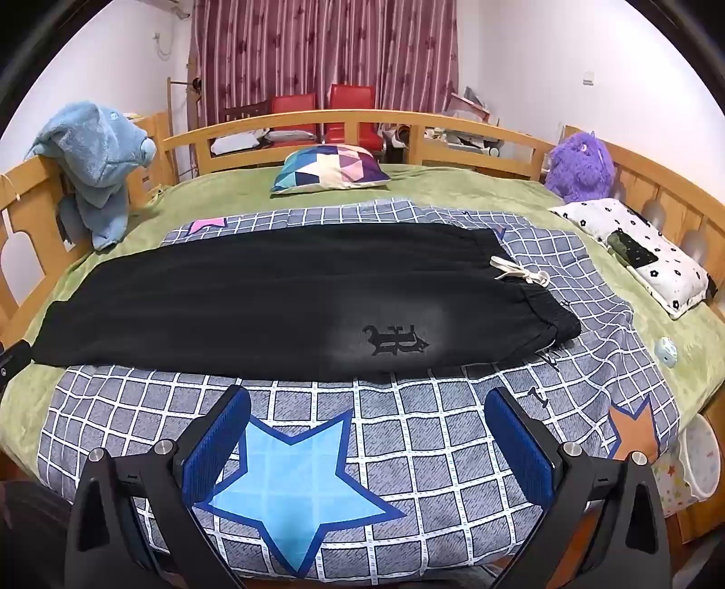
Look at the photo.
Question: How far apart are the cream drawstring seen at (521, 274) and the spot at (196, 119) in real space, point to point? (Unit: centimeters)
Answer: 280.1 centimeters.

Question: Which is at less depth: the dark emblem seen at (394, 340) or the spot at (284, 465)?
Answer: The spot at (284, 465).

Question: What's the distance between the light blue star seen at (290, 480) and the spot at (265, 90)? (Unit: centimeters)
Answer: 257.7 centimeters.

Question: What's the camera's distance to the spot at (388, 495)? (Unit: centimeters)
Answer: 19.4 centimeters.

Question: depth of the cream drawstring seen at (521, 274)
(Unit: centimeters)
Answer: 42.0 centimeters.

Question: What distance separates the dark emblem seen at (394, 340) from the spot at (284, 465)? (Unit: centimeters)
Answer: 17.8 centimeters.

Question: Now find how far the spot at (511, 444) is from the spot at (360, 115). (Unit: centimeters)
Answer: 117.2 centimeters.

Question: In this picture, how far from the camera is the light blue star seen at (290, 480)? (Unit: centimeters)
Answer: 19.9 centimeters.

